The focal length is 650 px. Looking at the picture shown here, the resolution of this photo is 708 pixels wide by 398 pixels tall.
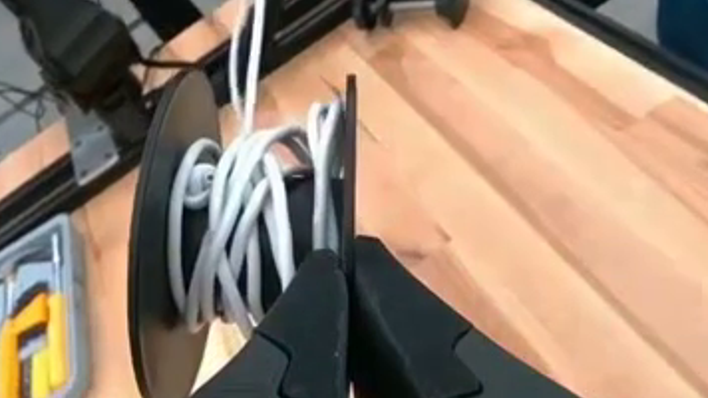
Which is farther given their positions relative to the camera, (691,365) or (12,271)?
(12,271)

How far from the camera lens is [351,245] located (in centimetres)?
10.1

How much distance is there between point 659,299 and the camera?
379 mm

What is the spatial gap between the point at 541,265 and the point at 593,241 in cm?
3.4

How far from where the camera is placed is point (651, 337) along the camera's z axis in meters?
0.369

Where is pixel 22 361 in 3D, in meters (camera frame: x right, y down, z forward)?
(-0.277, 0.136, 0.519)

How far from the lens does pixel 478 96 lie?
524mm

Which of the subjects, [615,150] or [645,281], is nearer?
[645,281]

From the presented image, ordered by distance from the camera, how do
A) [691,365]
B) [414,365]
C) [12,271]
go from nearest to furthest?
[414,365]
[691,365]
[12,271]

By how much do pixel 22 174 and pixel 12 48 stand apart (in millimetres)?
2269

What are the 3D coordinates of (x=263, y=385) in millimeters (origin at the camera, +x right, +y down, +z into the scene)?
(-9, 17, 61)

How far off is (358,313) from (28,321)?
1.773 ft

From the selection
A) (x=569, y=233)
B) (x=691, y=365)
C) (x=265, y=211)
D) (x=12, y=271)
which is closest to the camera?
(x=265, y=211)

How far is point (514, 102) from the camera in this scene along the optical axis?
1.661 ft

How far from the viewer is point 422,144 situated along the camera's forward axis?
0.518 m

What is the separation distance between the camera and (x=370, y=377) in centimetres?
8.3

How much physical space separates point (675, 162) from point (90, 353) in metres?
0.455

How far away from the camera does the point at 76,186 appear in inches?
25.12

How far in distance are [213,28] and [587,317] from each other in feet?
1.772

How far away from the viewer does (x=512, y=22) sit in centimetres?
55.9

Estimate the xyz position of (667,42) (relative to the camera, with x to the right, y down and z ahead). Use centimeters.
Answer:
(32.3, -16.3, 69.3)

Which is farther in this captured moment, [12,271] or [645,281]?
[12,271]

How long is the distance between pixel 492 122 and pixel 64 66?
0.364 meters
